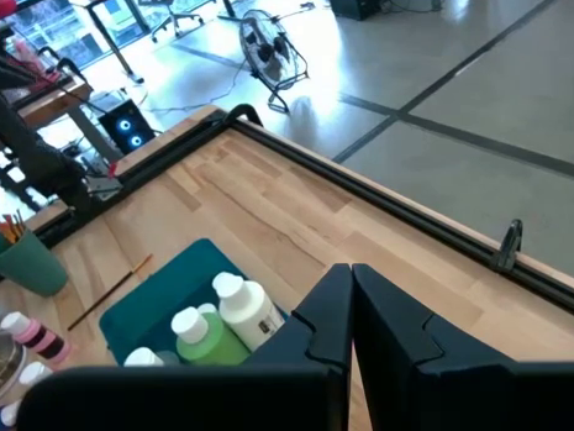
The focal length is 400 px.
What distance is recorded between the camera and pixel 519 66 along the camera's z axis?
2221 mm

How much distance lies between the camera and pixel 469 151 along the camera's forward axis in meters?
1.871

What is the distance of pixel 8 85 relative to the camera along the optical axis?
517mm

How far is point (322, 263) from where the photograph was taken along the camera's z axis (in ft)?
1.913

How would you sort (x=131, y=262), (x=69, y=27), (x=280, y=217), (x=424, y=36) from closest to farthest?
(x=280, y=217), (x=131, y=262), (x=424, y=36), (x=69, y=27)

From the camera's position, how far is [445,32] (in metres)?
2.799

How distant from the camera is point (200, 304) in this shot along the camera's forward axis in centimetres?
60.9

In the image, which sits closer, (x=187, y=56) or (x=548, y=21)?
(x=548, y=21)

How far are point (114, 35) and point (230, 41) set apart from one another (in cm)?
140.4

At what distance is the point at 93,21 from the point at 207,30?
122.2 cm

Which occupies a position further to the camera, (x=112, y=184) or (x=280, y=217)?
(x=112, y=184)

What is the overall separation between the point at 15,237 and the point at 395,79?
239.1 cm

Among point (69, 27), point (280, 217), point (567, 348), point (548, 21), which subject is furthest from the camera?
point (69, 27)

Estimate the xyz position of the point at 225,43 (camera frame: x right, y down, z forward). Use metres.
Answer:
(-0.619, -1.742, 4.136)

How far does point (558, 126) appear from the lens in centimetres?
178.4

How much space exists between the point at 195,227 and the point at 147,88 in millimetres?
3622

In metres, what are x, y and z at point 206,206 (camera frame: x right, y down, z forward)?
(-0.152, -0.017, 0.785)

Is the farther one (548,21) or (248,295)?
(548,21)

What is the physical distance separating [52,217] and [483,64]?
2420 millimetres

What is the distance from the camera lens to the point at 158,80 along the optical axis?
398.9cm

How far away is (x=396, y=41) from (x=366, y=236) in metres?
2.812

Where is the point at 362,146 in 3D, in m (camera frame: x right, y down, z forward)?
(0.415, -0.379, 2.182)

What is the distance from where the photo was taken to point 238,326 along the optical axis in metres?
0.393
